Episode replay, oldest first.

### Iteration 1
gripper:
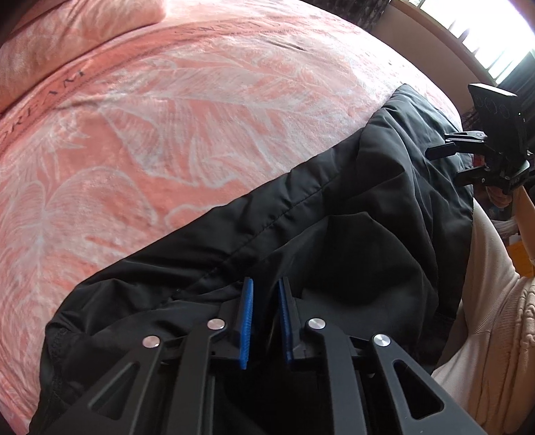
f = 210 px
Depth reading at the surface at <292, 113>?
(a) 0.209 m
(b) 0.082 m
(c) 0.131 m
a

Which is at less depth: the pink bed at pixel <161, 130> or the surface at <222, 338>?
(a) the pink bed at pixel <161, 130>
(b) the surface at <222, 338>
b

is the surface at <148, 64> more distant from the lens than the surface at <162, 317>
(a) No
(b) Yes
b


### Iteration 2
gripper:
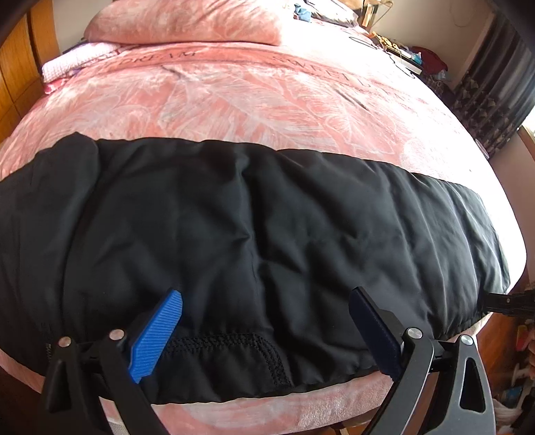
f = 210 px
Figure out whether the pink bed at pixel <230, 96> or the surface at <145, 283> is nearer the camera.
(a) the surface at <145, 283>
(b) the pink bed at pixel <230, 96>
a

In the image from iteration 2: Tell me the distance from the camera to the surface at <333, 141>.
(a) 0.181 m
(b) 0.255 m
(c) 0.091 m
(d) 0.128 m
b

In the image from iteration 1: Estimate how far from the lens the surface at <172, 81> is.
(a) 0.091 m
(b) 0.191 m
b

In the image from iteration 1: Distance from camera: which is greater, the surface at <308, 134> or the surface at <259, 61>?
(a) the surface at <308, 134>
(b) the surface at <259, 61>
b

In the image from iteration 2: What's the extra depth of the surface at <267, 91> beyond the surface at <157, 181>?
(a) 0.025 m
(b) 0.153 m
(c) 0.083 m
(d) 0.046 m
b

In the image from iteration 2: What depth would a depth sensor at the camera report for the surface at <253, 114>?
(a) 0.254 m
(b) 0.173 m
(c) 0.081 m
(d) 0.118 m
a

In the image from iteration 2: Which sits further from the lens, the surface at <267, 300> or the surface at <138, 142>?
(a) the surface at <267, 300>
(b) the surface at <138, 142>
b

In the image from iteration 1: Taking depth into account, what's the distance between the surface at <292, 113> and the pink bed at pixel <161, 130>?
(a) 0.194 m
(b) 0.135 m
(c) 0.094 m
b

